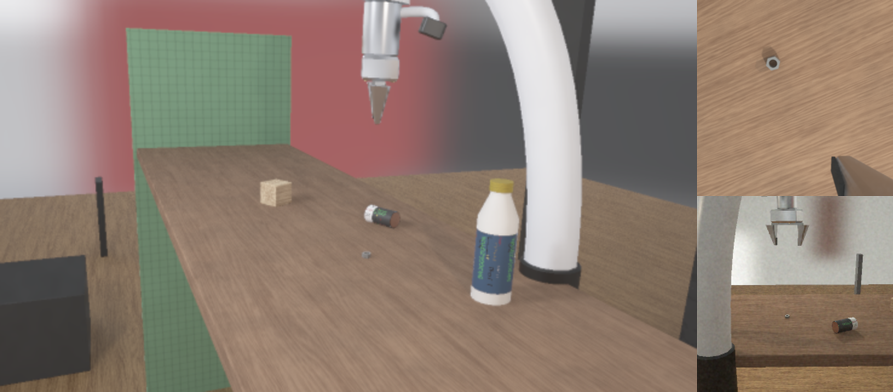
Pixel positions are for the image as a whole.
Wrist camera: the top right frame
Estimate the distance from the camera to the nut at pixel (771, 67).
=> 34.4 centimetres
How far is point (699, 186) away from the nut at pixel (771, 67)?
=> 16.8 centimetres
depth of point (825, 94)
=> 36.2 centimetres
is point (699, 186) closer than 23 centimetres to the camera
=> No
